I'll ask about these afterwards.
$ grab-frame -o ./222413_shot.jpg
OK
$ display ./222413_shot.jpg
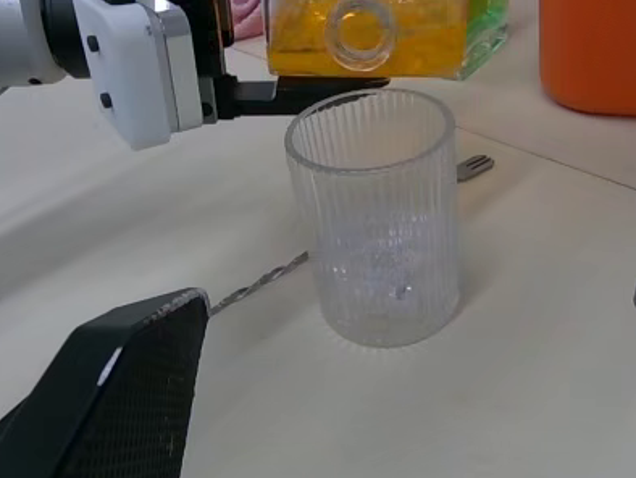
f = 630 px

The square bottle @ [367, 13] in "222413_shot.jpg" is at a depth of 25.5 centimeters.
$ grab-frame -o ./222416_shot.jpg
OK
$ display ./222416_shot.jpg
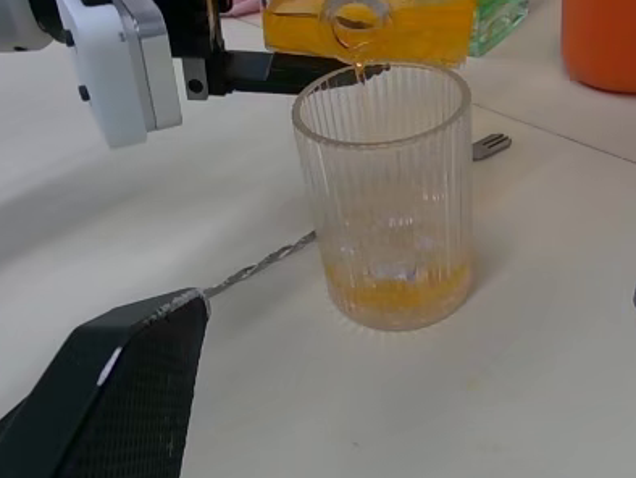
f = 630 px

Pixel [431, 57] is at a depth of 27.0 centimeters.
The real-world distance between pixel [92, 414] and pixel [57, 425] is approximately 0.3 centimeters.
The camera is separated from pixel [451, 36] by 26.5 centimeters.
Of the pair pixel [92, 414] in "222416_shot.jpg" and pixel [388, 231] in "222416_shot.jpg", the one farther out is pixel [388, 231] in "222416_shot.jpg".
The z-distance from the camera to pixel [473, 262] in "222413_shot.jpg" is 31.8 centimeters.
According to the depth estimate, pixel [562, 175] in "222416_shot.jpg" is 33.8 centimeters from the camera.
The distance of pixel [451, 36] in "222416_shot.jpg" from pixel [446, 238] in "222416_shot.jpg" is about 8.6 centimeters.
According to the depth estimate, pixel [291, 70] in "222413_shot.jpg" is 27.4 centimeters from the camera.
